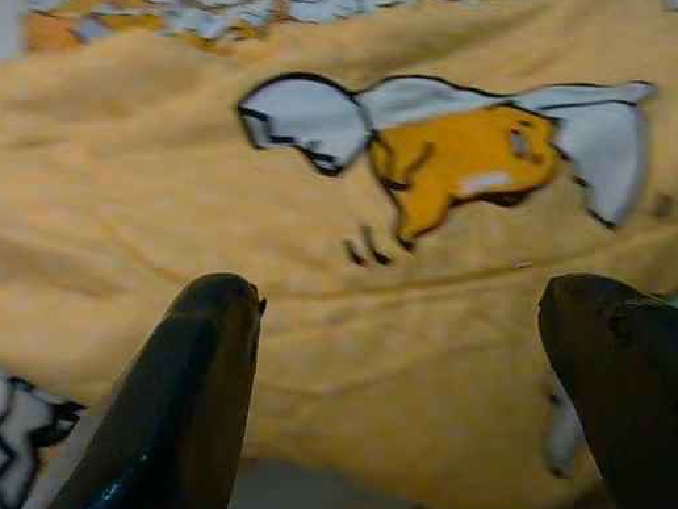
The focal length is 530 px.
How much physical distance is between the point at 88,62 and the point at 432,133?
0.27 metres

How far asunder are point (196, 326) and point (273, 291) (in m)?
0.24

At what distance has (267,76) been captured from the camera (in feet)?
1.34

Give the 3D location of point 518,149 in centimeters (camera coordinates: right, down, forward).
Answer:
(13.0, -7.6, 38.1)

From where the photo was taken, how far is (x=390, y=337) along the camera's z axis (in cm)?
32.4

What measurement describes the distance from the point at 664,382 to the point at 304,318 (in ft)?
0.84

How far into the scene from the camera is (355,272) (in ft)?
1.06

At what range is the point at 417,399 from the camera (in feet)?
1.08

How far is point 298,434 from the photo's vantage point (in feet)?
1.01

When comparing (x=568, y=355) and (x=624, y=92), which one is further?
(x=624, y=92)

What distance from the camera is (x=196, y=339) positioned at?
72 millimetres

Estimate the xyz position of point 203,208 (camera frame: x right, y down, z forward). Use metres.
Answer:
(-0.085, -0.029, 0.341)

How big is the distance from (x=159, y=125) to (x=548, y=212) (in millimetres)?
280

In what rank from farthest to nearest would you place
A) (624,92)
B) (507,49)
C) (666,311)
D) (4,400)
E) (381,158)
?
1. (507,49)
2. (624,92)
3. (381,158)
4. (4,400)
5. (666,311)

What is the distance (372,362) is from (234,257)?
10.3 centimetres

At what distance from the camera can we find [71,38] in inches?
27.64

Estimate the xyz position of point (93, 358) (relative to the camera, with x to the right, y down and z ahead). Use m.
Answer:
(-0.128, 0.054, 0.288)

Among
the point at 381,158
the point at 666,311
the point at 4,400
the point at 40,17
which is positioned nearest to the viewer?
the point at 666,311

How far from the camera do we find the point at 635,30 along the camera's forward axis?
519 millimetres

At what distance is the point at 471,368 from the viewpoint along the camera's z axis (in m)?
0.34

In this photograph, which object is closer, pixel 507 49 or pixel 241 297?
pixel 241 297

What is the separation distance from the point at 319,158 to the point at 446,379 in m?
0.17

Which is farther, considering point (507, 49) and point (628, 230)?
point (507, 49)
